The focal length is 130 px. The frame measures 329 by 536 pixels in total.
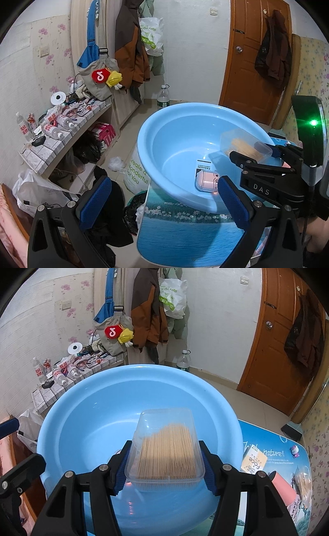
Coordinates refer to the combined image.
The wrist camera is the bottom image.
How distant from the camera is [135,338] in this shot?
31.74 inches

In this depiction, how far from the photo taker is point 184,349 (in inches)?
54.97

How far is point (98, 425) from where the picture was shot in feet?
0.72

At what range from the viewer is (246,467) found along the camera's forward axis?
0.523 feet

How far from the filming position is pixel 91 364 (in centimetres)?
73.1

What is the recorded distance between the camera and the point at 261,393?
1179 mm

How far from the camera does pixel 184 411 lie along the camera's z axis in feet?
0.48

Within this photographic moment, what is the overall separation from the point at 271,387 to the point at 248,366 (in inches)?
15.26

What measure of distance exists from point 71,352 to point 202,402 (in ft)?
3.61

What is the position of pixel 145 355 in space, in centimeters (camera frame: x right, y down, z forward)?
(-18.7, -52.5, 112.8)

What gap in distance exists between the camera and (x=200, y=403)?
7.45 inches

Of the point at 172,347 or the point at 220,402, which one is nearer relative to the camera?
the point at 220,402

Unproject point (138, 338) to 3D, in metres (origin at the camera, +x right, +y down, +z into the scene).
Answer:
(-0.197, -0.526, 0.813)

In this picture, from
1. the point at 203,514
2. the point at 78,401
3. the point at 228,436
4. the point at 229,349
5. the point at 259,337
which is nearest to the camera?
the point at 203,514

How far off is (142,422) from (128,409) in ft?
0.41

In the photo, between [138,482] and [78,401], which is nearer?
[138,482]

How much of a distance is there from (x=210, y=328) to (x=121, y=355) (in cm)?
96.7
